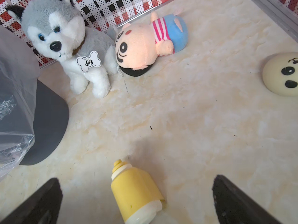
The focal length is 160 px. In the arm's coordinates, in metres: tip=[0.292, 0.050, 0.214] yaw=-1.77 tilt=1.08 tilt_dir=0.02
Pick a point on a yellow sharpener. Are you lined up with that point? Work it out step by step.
Yellow sharpener: pixel (133, 195)
Spot straight below the gripper: (183, 202)
Gap right in the picture ≈ -0.052 m
Gap up in the picture ≈ 0.006 m
Picture right, in the arm's axes = (cos(yaw), sin(yaw)) = (cos(-1.77), sin(-1.77)) = (-0.198, -0.980)
Picture up, in the arm's axes = (-sin(yaw), cos(yaw)) = (0.980, -0.198)
Move = gap right × picture right + gap up × picture up = -0.052 × (-0.198, -0.980) + 0.006 × (0.980, -0.198) = (0.016, 0.050) m
New position = tip + move = (0.292, 0.050) + (0.016, 0.050) = (0.308, 0.100) m
Distance to move = √(0.016² + 0.050²) = 0.052 m
Lined up (within 0.02 m)? 0.052 ≥ 0.02, so no
